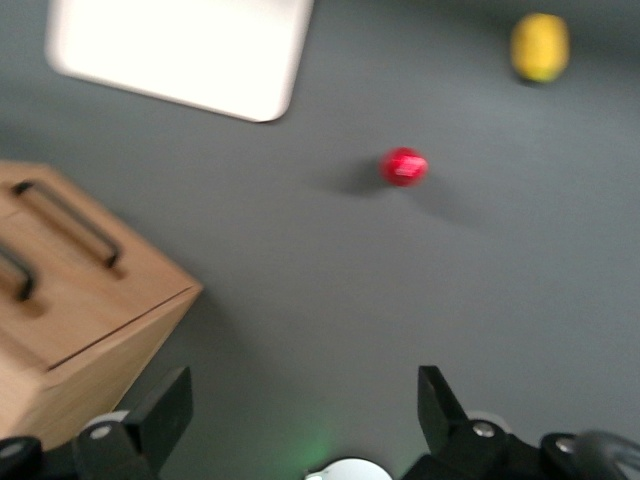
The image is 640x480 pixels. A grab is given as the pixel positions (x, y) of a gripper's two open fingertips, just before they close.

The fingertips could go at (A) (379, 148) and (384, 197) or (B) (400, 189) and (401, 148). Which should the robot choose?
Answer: B

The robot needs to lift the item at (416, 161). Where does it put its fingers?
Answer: [[398, 144], [406, 193]]

